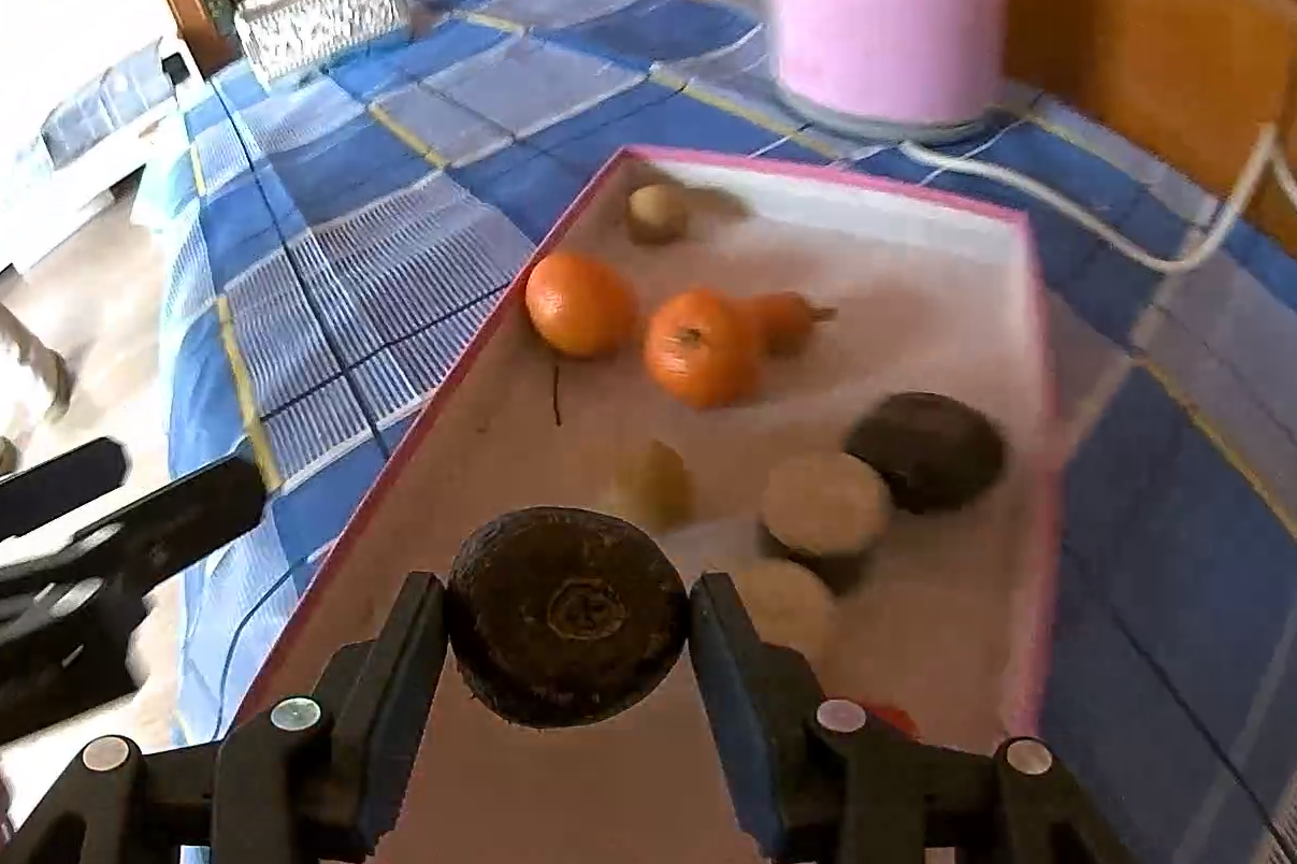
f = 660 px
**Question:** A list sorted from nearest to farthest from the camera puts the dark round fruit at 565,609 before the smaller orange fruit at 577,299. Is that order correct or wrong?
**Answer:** correct

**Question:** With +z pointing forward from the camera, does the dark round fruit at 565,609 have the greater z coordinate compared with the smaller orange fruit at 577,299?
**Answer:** no

